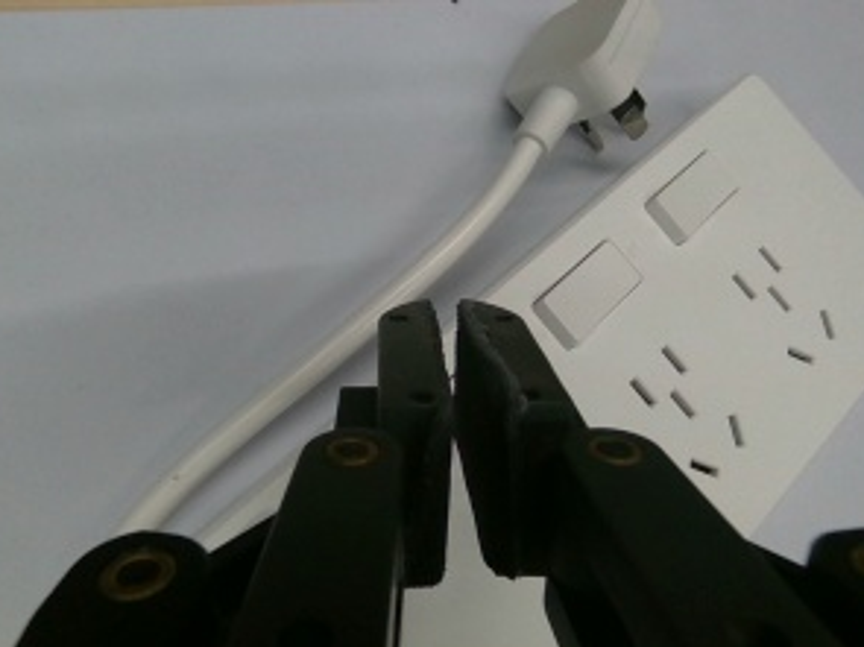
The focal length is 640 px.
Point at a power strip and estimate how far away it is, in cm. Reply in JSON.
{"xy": [721, 300], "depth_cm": 16.3}
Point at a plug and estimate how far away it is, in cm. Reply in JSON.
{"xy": [584, 60], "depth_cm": 16.1}
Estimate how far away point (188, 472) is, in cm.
14.2
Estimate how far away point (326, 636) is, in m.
0.05
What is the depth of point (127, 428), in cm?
14.7
